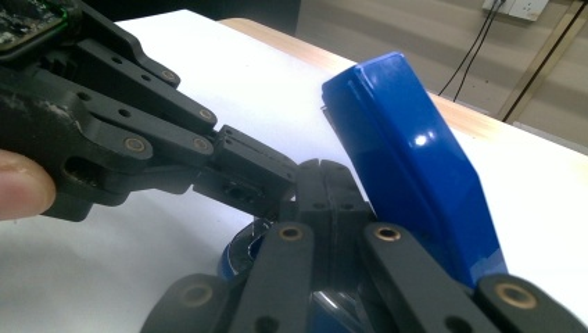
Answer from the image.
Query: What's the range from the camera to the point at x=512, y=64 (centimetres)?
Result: roughly 110.2 centimetres
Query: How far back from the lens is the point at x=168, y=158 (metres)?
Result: roughly 0.092 metres
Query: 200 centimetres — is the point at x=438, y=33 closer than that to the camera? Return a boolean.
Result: true
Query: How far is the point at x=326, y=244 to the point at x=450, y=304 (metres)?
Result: roughly 0.032 metres
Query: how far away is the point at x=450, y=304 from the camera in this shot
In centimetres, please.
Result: roughly 4.7 centimetres
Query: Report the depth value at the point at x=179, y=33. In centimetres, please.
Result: roughly 35.1 centimetres
